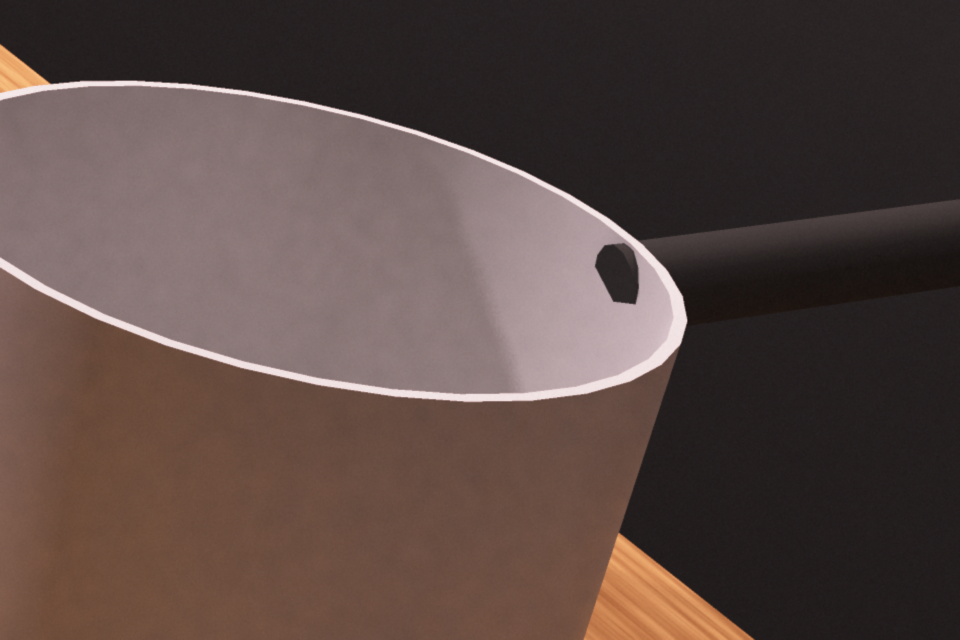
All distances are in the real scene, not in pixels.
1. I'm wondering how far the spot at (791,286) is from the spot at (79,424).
19.2 centimetres
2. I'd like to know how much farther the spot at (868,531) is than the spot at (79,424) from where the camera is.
54.1 centimetres
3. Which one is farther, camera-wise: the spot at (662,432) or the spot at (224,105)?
the spot at (662,432)
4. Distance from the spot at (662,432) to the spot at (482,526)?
62.5 centimetres
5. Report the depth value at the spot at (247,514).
47.2 centimetres
